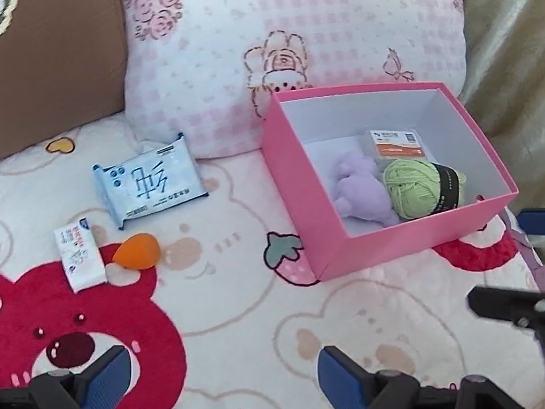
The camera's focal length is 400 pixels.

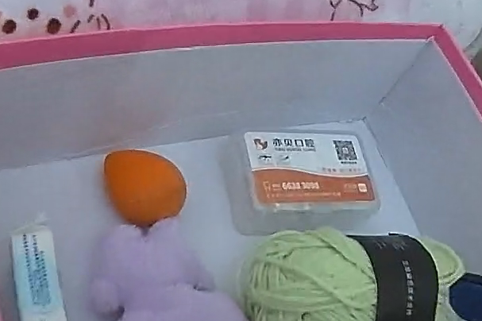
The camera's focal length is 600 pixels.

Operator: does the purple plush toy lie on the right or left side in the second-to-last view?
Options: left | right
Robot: right
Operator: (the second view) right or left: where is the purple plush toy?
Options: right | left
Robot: left
